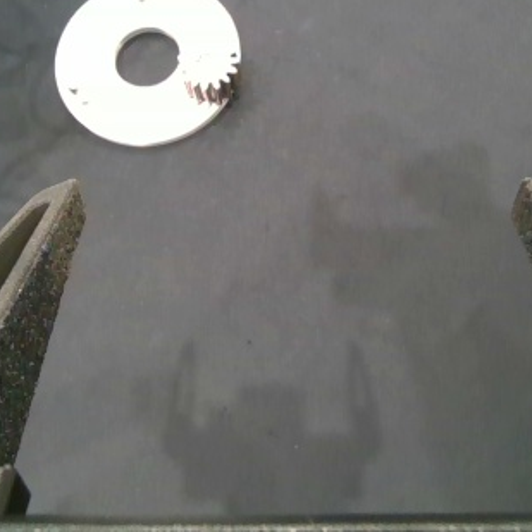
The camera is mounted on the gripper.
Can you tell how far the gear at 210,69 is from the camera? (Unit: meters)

0.391 meters.

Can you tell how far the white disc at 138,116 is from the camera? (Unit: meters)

0.403 meters.

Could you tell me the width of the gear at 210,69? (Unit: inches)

1.5 inches.

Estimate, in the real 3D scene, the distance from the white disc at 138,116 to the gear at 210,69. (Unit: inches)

2.4 inches.

